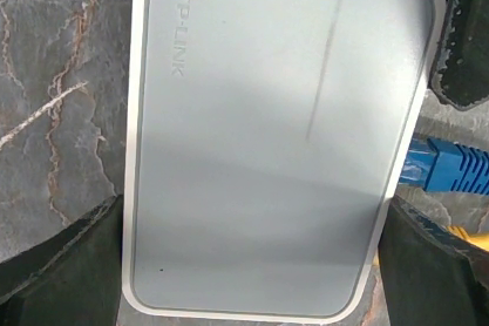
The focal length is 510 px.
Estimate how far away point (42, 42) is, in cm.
13.0
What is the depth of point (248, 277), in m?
0.142
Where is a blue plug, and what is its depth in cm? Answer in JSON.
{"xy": [454, 168], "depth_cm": 13.9}
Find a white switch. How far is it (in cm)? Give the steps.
Pixel: (274, 130)
Edge pixels: (127, 119), (411, 135)
Apparent size = sqrt((411 - 127)**2 + (135 - 119)**2) = 284 px
Physical size ~ 6.9 cm
Depth = focal length * physical size / apparent size = 510 * 6.9 / 284 = 12.4 cm
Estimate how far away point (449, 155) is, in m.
0.137
